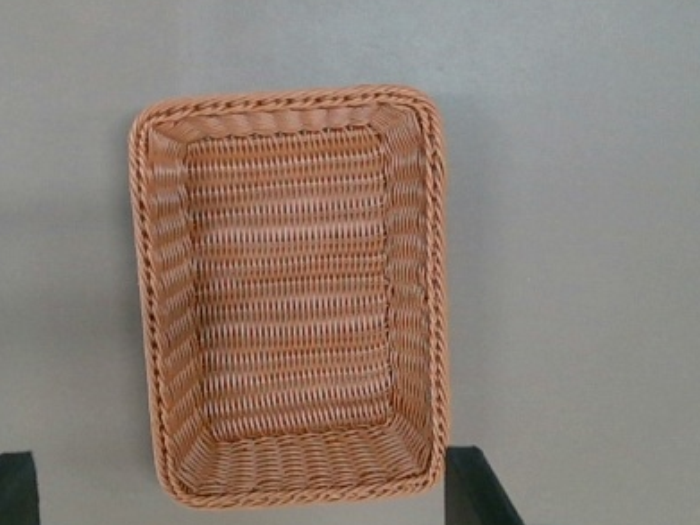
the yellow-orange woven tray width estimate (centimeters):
24.2
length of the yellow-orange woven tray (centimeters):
34.1
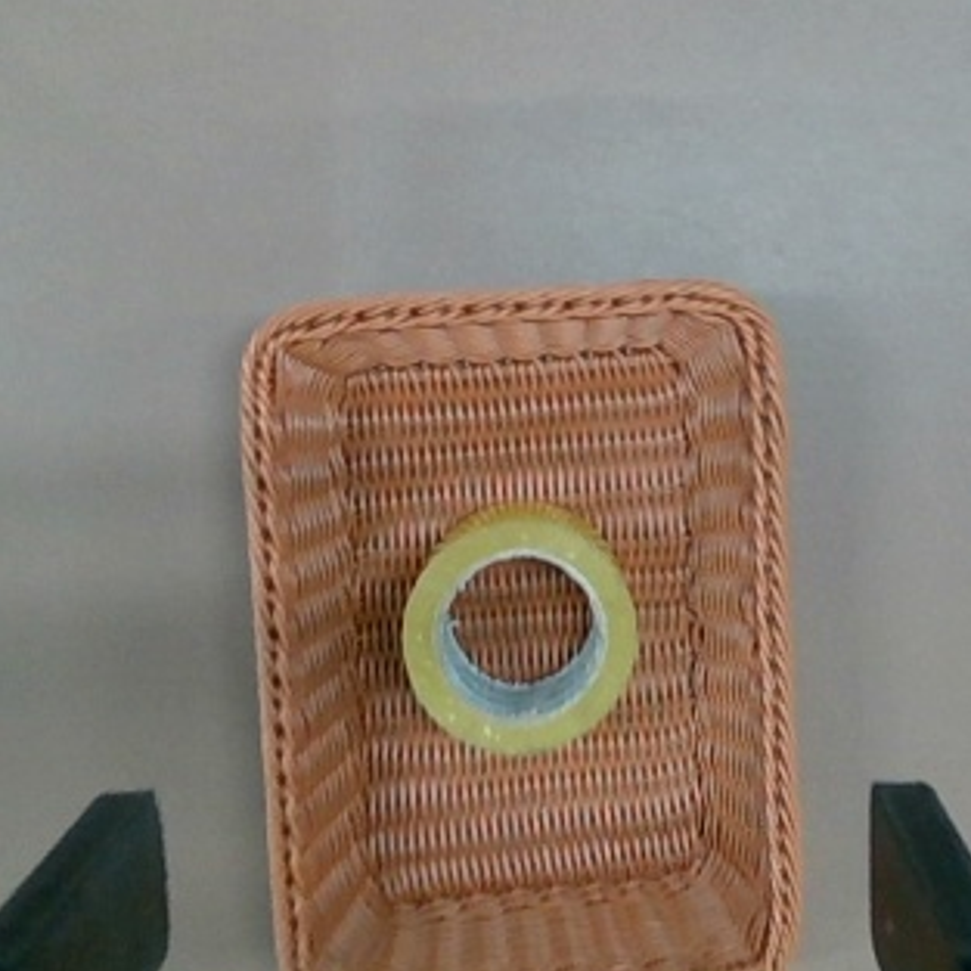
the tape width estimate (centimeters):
10.8
